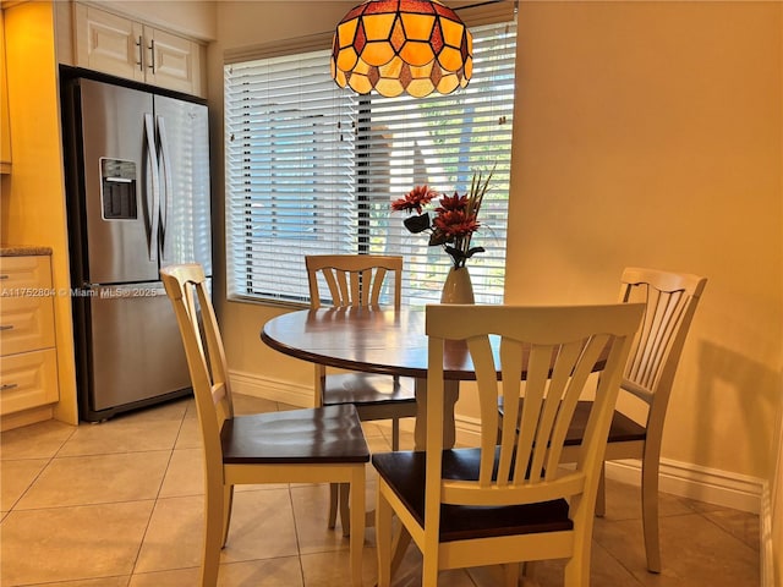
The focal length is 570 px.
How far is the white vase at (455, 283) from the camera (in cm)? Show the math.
Edges: (454, 266), (454, 304)
True size ~ 12.5 cm
Apparent size = 304 - 266 = 38 px
Distance = focal length * true size / apparent size = 570 * 12.5 / 38 = 187.5 cm
